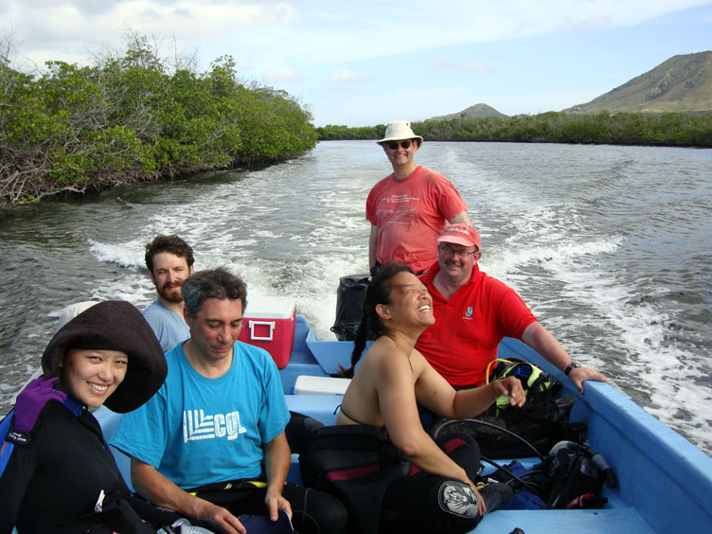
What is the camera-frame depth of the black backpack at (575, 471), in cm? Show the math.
Opposite edges: (545, 476), (616, 476)
True size parallel to the image plane ≈ 29.7 cm
Size in pixels = 616 - 545 = 71 px
Focal length ≈ 570 px
Depth = focal length * true size / size in pixels = 570 * 29.7 / 71 = 238.4 cm
